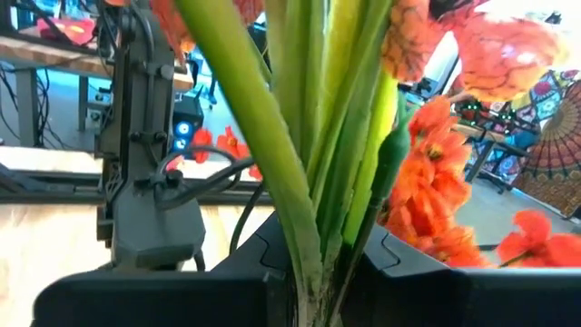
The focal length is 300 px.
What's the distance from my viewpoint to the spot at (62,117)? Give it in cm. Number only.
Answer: 227.8
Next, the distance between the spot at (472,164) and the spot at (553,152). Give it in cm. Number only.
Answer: 155.0
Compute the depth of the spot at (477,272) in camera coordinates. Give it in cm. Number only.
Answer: 3.6
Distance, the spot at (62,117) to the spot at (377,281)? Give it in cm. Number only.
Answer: 287.1
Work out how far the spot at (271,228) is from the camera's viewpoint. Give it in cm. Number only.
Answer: 7.7
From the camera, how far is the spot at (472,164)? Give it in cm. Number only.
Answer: 326.8
